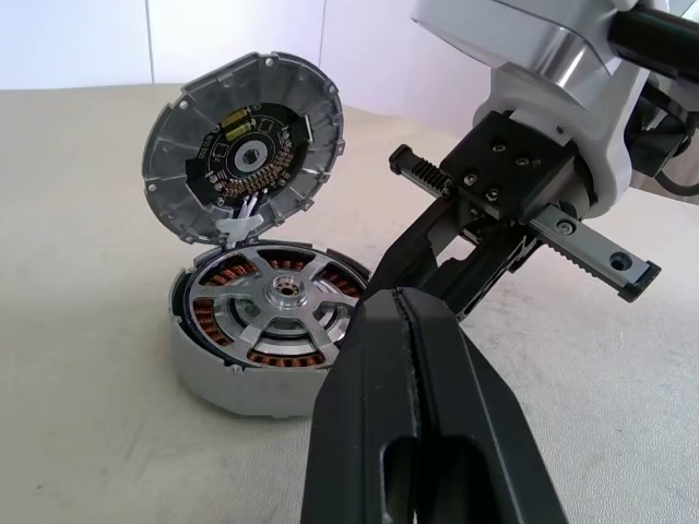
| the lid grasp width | 8 cm. |
